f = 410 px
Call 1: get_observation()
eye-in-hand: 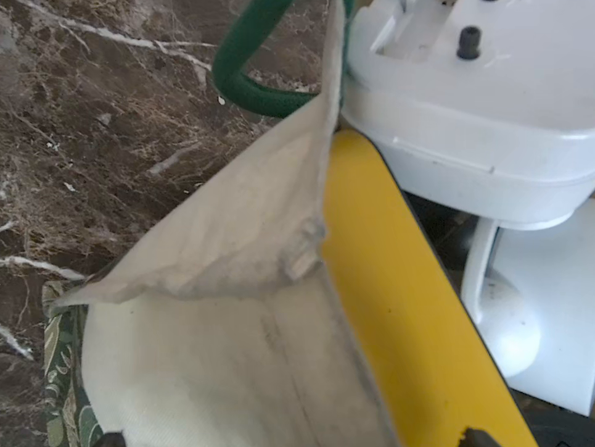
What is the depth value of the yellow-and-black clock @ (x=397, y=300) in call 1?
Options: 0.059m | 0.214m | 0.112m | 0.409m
0.112m
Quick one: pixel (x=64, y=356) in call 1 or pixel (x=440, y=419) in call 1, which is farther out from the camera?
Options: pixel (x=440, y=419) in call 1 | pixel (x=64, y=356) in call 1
pixel (x=64, y=356) in call 1
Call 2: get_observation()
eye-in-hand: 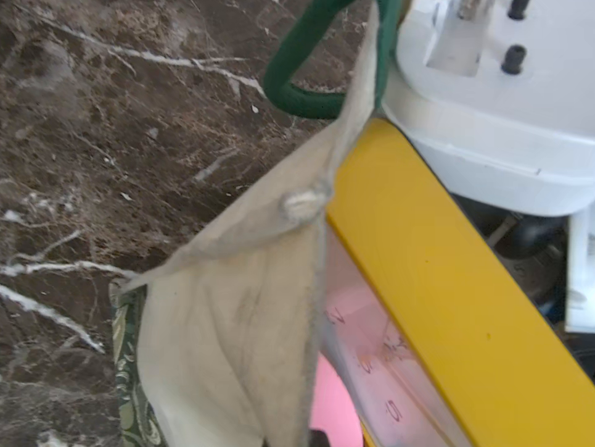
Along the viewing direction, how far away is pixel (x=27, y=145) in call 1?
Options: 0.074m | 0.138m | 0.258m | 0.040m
0.258m
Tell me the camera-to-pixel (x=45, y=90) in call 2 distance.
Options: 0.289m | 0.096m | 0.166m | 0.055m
0.289m
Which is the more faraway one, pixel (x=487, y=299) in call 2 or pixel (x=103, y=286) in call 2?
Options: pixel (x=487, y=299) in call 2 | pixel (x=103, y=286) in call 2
pixel (x=103, y=286) in call 2
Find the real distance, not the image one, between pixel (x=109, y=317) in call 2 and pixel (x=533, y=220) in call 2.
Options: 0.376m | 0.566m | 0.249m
0.249m
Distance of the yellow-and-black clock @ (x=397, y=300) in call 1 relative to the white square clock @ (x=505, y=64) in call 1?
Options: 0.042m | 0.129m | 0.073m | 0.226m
0.073m
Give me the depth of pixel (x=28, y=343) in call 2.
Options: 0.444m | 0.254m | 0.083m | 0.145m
0.254m
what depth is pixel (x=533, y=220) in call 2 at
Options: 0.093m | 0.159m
0.159m
